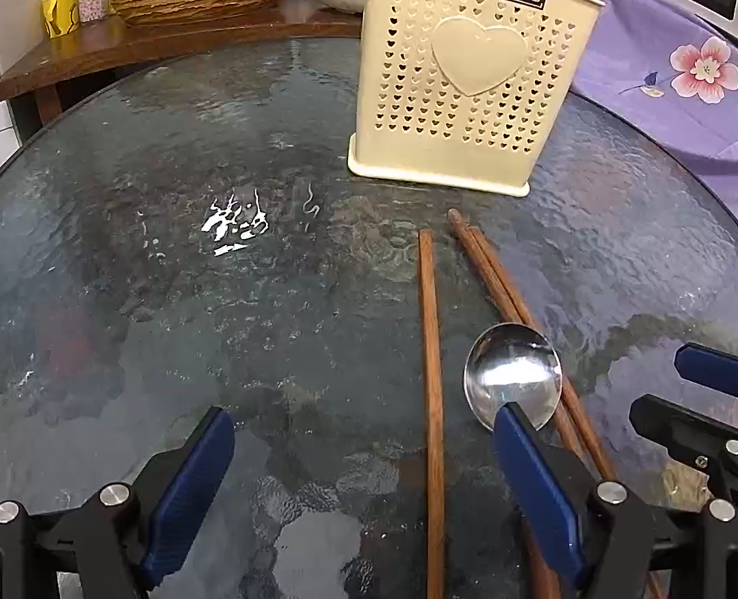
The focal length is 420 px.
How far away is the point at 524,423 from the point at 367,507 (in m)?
0.07

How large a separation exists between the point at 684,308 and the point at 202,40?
71.8 cm

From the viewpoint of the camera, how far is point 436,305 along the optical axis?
0.695ft

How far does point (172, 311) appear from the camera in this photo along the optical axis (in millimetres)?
190

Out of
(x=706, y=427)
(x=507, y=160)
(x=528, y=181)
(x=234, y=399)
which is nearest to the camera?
(x=706, y=427)

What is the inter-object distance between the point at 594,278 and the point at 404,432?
0.17m

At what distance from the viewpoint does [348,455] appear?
156mm

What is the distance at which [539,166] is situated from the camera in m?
0.33

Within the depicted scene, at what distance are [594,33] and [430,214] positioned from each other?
84.1 cm

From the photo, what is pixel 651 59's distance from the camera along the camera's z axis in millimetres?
624

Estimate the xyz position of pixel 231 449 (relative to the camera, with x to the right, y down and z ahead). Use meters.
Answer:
(-0.040, 0.043, 0.111)

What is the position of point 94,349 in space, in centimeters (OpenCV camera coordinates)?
(-13.1, 2.4, 16.9)

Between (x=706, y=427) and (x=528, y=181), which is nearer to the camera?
(x=706, y=427)

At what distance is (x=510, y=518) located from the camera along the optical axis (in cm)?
14.3

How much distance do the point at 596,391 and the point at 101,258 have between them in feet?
0.92

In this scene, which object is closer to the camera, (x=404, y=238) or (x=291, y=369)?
(x=291, y=369)

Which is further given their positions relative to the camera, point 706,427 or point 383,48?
point 383,48

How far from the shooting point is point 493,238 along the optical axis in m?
0.25

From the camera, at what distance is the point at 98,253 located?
0.684ft

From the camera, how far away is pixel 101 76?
594 millimetres

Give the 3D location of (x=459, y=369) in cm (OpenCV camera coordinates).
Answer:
(4.2, 3.2, 18.8)

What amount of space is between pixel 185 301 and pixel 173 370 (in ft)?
0.13

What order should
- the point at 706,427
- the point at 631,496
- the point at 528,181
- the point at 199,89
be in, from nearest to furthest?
the point at 631,496 < the point at 706,427 < the point at 528,181 < the point at 199,89
